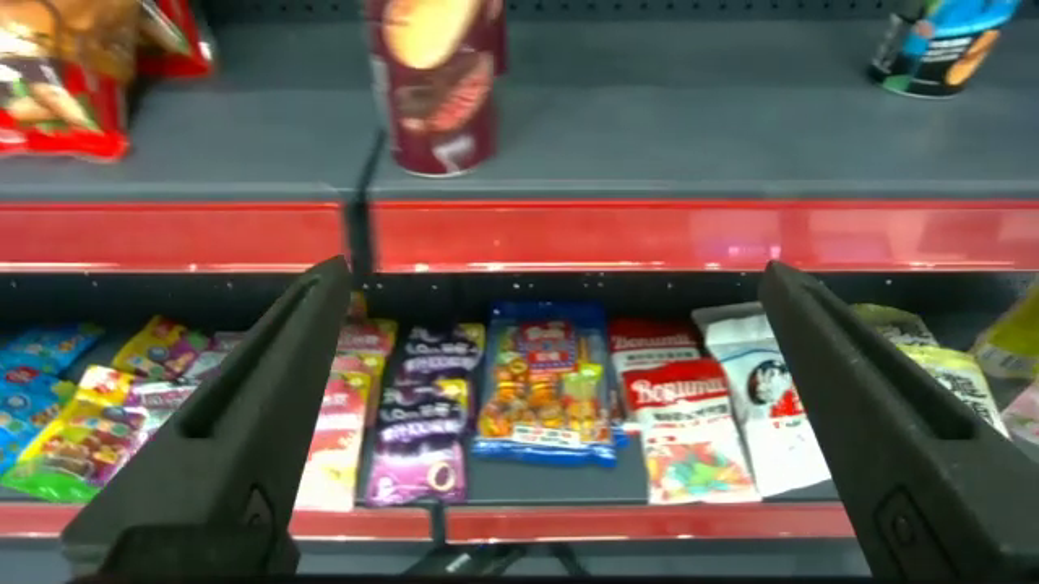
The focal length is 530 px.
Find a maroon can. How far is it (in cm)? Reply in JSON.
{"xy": [431, 34], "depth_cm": 25.4}
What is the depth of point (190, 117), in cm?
37.0
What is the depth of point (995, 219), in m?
0.291
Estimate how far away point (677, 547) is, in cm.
93.4
